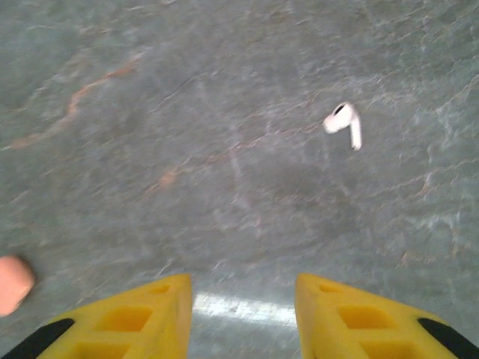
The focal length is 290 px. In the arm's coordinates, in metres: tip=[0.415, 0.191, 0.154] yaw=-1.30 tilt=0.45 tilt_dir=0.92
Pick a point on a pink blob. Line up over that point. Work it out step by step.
Pink blob: at (13, 284)
Where the gripper would land: (293, 206)
Offset right in the image ≈ -0.270 m
Offset up in the image ≈ -0.089 m
Image right, in the arm's axes = (cos(yaw), sin(yaw)) = (cos(-1.30), sin(-1.30)) = (0.267, -0.964)
Image up, in the arm's axes = (-sin(yaw), cos(yaw)) = (0.964, 0.267)
Move = offset right × image right + offset up × image up = -0.270 × (0.267, -0.964) + (-0.089) × (0.964, 0.267) = (-0.158, 0.237) m
Target = tip + move = (0.415, 0.191) + (-0.158, 0.237) = (0.257, 0.428) m
Distance to move = √((-0.158)² + 0.237²) = 0.285 m
Lined up before the move (within 0.02 m)? 0.285 ≥ 0.02, so no
